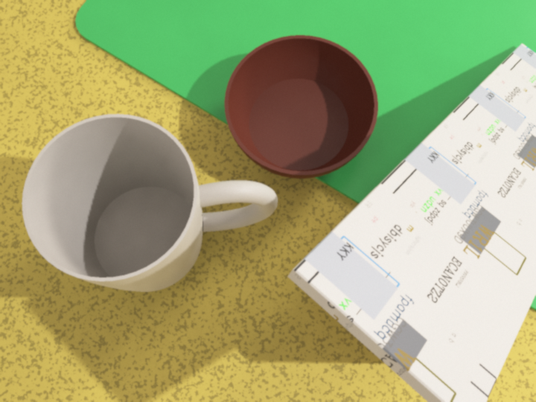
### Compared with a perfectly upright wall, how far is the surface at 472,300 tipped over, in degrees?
58

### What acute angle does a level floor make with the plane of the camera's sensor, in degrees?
17

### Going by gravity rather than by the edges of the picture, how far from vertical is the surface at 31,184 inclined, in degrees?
3

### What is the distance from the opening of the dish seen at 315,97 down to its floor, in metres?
0.03

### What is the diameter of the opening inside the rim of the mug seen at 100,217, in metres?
0.07

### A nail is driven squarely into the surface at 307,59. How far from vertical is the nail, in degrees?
66

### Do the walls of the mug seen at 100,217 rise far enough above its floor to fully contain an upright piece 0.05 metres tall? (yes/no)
Yes

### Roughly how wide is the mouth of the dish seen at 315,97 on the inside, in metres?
0.08

